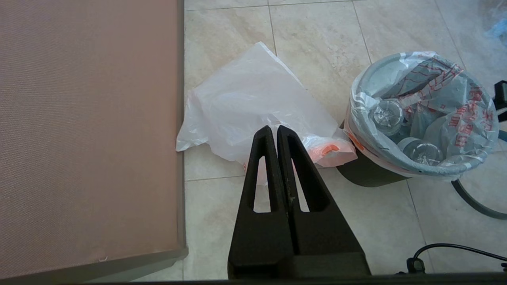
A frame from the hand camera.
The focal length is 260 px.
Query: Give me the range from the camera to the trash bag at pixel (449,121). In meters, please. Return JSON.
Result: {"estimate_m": 0.494}
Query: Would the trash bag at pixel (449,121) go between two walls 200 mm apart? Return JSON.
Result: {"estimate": false}
